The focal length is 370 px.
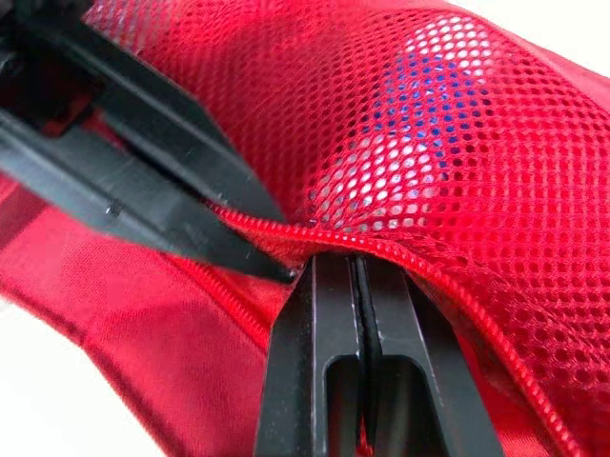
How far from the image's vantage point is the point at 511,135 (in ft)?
0.35

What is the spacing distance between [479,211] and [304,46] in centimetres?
7.8

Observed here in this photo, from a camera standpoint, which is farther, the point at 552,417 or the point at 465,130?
the point at 465,130

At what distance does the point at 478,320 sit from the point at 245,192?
2.11 inches

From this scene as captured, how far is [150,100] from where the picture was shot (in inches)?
3.08

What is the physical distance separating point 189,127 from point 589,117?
0.12 metres

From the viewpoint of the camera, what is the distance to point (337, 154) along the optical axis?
104 millimetres

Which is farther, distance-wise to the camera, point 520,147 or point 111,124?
point 520,147

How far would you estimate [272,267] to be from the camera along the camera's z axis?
0.291ft

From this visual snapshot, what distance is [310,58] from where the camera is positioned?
12.1 cm

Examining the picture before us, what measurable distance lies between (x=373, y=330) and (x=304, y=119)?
69 mm

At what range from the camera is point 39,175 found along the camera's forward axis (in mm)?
72

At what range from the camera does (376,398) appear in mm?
61

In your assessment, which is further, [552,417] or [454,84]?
[454,84]

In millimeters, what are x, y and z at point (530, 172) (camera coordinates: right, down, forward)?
(63, -16, 103)

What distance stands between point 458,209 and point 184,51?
0.10 meters

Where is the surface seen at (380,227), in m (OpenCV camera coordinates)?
(0.018, -0.001, 0.092)

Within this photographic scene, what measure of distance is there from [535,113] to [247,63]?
0.300ft

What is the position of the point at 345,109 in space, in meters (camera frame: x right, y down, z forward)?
(0.012, -0.035, 0.109)

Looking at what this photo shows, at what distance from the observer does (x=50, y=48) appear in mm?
76

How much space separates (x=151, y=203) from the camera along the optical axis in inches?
2.94
